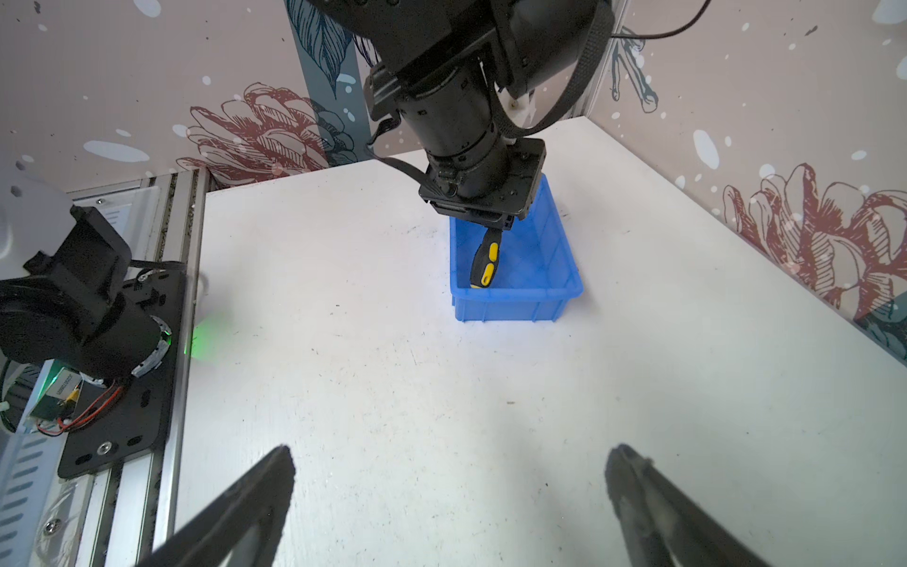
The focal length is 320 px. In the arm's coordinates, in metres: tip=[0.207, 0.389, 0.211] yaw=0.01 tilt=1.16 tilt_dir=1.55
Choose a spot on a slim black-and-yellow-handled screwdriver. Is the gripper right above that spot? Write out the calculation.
Slim black-and-yellow-handled screwdriver: pixel (486, 258)
Going straight down, the gripper lands at: (433, 523)
Error right in the picture ≈ 0.048 m
Error up in the picture ≈ 0.207 m
Picture right, in the arm's axes = (cos(yaw), sin(yaw)) = (cos(0.01), sin(0.01)) = (1.000, 0.010)
Picture up, in the arm's axes = (-sin(yaw), cos(yaw)) = (-0.010, 1.000)
Move = error right × picture right + error up × picture up = 0.048 × (1.000, 0.010) + 0.207 × (-0.010, 1.000) = (0.046, 0.207) m
Goal = tip + move = (0.207, 0.389) + (0.046, 0.207) = (0.253, 0.596) m
Distance to move = √(0.046² + 0.207²) = 0.212 m
Lined up (within 0.02 m)? 0.212 ≥ 0.02, so no
